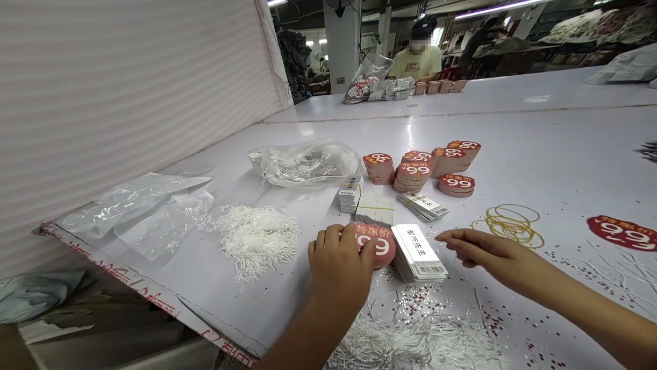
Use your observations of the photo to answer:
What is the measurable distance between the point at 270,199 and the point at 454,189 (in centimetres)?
46.0

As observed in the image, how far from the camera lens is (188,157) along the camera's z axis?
84.2 cm

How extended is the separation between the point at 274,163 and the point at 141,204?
1.325 feet

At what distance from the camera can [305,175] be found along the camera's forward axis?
18.29 inches

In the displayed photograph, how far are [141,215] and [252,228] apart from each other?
15.78 inches

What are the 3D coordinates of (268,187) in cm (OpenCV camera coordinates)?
(-18.8, 1.0, 50.9)

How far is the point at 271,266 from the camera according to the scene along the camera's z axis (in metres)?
0.308

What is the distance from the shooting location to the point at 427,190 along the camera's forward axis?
0.461m

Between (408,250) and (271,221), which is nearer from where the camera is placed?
(408,250)

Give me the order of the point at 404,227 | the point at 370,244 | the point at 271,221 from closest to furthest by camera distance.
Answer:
the point at 370,244, the point at 404,227, the point at 271,221

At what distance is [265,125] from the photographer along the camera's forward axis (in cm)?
115.1

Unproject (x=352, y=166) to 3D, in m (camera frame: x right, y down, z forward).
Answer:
(0.072, -0.076, 0.531)

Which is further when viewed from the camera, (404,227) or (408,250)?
(404,227)

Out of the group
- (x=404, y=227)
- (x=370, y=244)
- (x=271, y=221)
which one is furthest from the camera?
(x=271, y=221)

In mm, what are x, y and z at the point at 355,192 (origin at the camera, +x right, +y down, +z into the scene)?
(57, 21, 373)

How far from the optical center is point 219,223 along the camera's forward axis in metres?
0.401

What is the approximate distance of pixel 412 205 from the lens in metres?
0.395

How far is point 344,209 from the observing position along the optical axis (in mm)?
397

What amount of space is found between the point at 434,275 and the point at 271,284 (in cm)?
25.2

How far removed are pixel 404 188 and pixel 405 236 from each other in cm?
17.8

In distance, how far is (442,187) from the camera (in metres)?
0.444

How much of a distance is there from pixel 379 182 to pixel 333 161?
0.486ft
